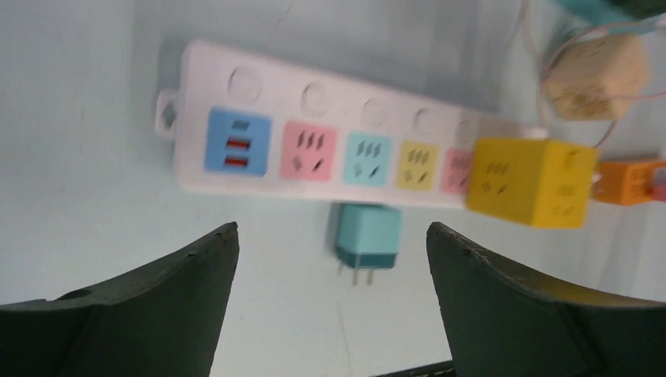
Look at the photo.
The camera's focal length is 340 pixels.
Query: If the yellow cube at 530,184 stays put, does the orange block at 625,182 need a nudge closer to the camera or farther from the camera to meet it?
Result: Closer.
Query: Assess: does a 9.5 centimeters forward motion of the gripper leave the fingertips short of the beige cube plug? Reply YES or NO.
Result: YES.
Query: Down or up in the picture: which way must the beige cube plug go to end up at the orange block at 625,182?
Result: Down.
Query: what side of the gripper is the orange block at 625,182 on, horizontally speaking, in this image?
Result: Right.
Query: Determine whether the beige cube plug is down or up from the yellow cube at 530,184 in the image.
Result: Up.
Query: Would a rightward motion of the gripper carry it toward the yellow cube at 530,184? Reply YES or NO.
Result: YES.
